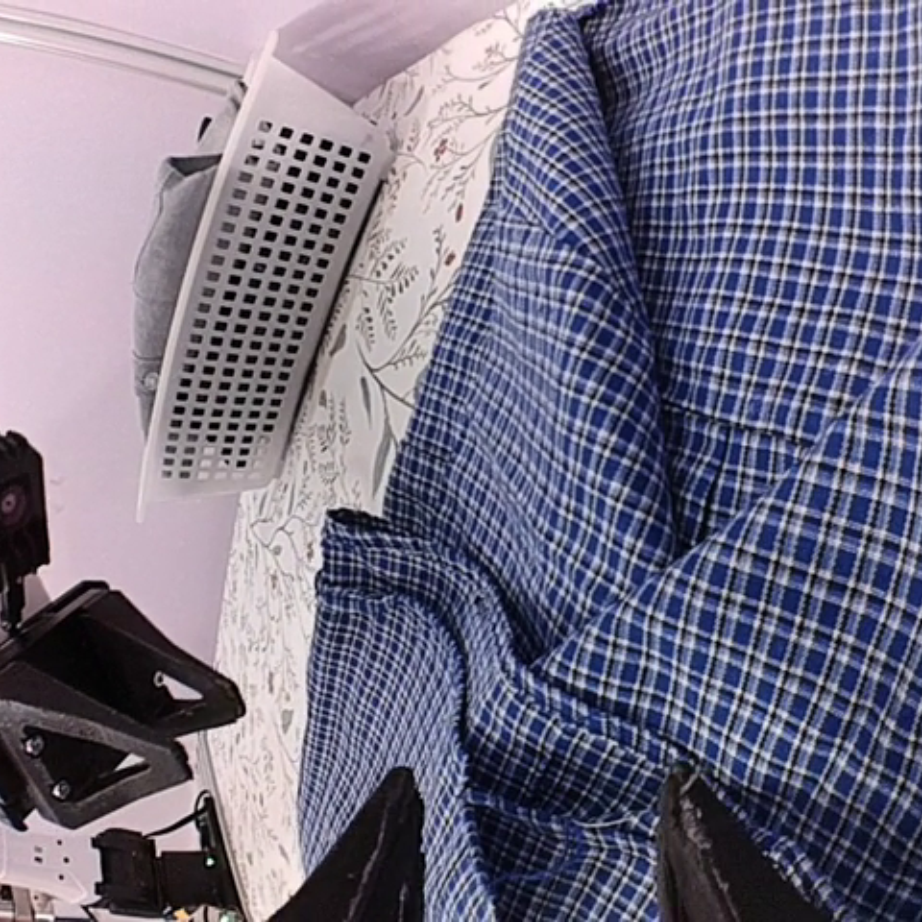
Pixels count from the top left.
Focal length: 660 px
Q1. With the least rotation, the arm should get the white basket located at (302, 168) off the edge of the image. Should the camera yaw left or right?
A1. right

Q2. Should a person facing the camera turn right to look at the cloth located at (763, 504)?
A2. no

